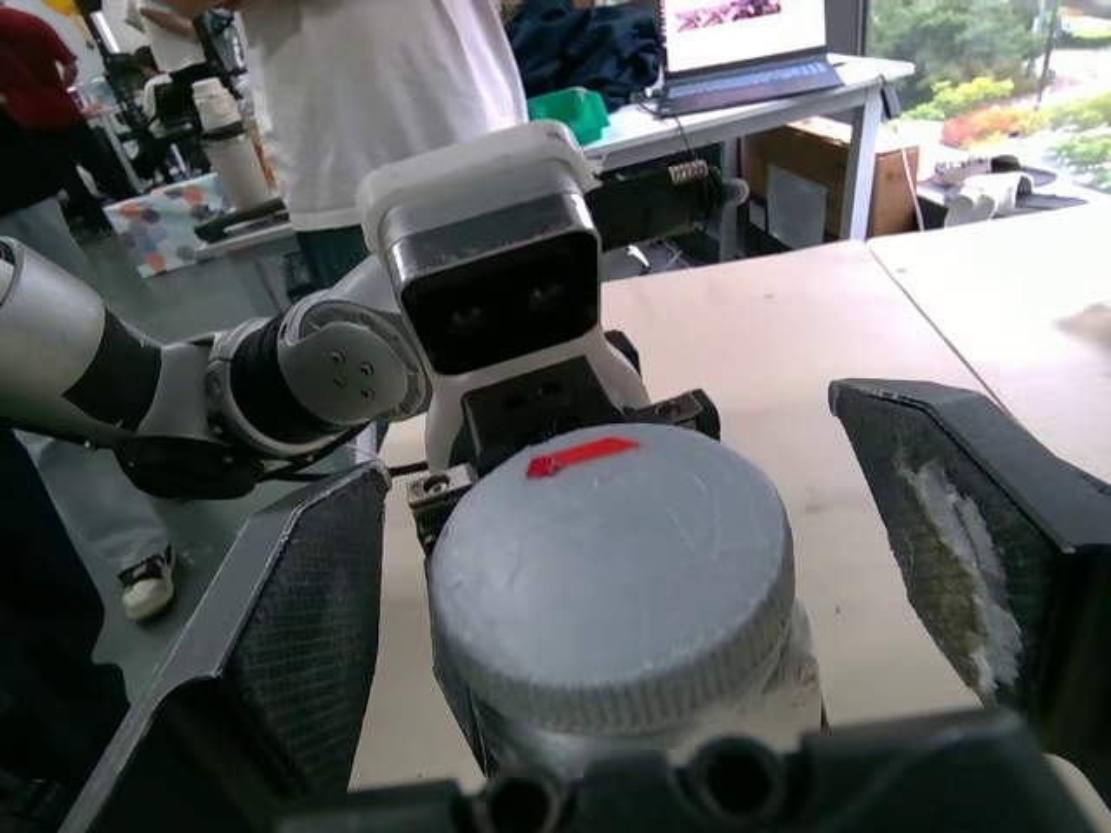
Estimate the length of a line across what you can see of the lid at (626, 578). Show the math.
Real size ~ 4.7 cm
Opposite edges: (430, 592), (792, 568)
Size in the image = sqrt((792 - 430)**2 + (592 - 568)**2) = 363 px
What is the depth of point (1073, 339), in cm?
46.0
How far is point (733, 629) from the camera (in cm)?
7.6
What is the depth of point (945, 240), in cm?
62.2
